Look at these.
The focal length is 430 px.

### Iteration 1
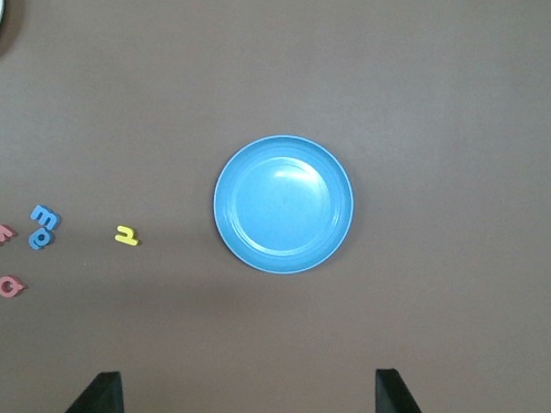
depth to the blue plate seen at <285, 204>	24.7in.

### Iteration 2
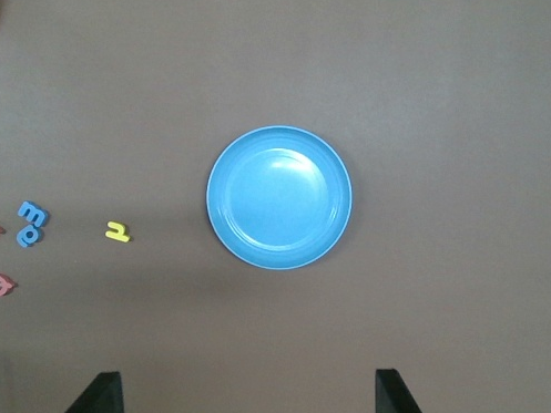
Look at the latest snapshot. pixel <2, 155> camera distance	24.1in.
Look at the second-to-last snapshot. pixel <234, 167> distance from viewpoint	24.3in.
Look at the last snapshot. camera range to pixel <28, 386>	25.7in.
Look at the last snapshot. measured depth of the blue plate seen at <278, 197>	23.8in.
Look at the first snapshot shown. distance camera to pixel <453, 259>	25.1in.
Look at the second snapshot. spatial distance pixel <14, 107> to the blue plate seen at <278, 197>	15.4in.
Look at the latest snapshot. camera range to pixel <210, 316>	24.9in.
